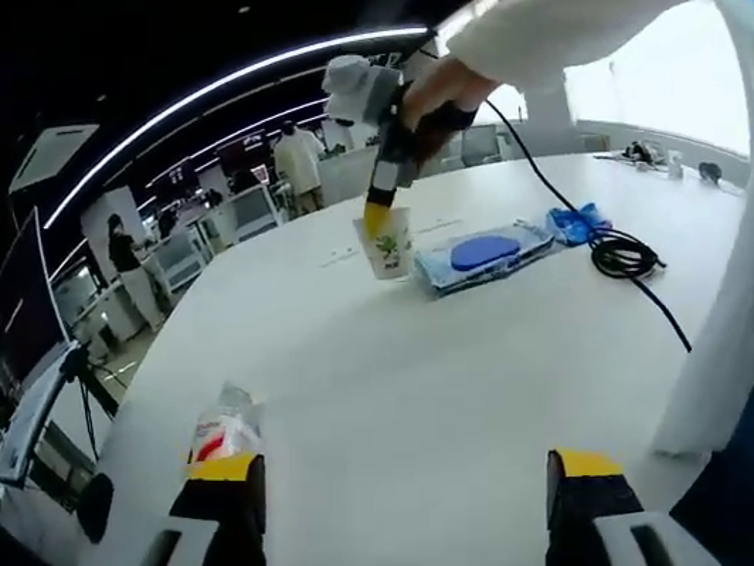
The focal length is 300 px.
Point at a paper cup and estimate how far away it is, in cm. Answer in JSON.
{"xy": [389, 253], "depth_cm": 34.4}
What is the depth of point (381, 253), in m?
0.344
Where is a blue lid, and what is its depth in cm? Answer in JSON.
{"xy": [474, 253], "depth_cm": 40.8}
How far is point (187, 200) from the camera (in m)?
2.581
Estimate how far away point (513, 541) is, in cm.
13.7
